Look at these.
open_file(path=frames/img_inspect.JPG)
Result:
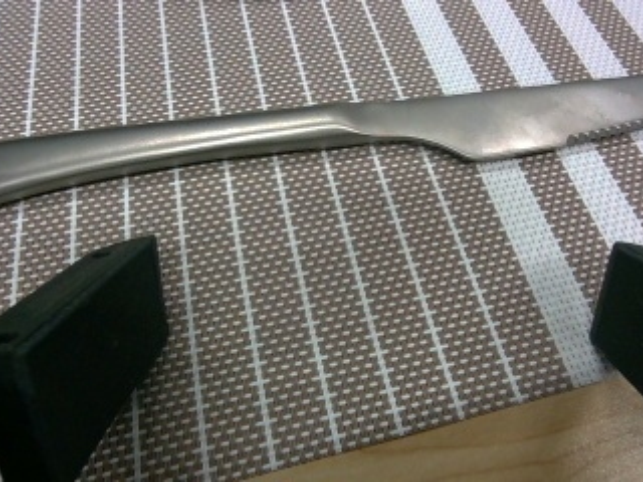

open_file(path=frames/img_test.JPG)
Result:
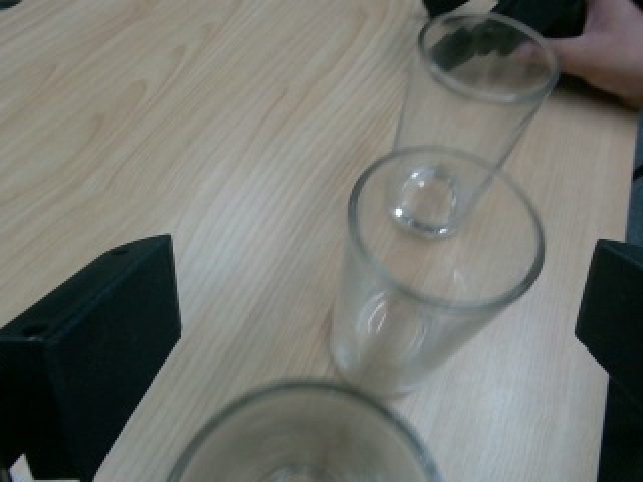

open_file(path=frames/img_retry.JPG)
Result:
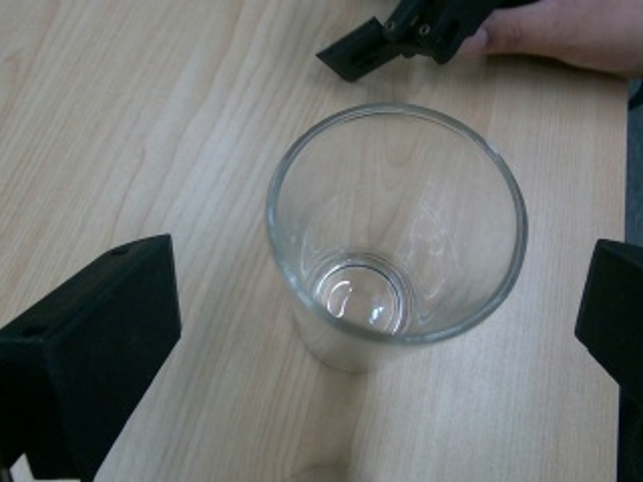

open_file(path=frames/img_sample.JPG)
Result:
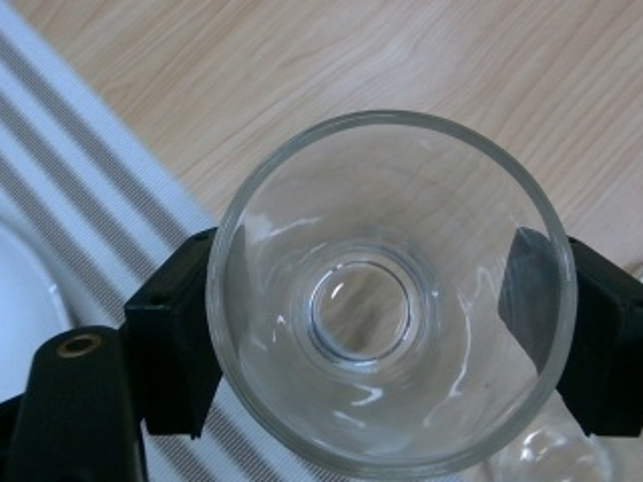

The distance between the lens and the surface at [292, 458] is 20 cm.
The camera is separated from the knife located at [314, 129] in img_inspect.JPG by 11 cm.
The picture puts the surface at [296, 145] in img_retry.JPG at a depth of 11 cm.
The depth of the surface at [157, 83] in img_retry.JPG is 25 cm.
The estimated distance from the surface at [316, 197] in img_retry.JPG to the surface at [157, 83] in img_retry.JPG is 16 cm.
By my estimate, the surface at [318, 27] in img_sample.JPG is 25 cm from the camera.
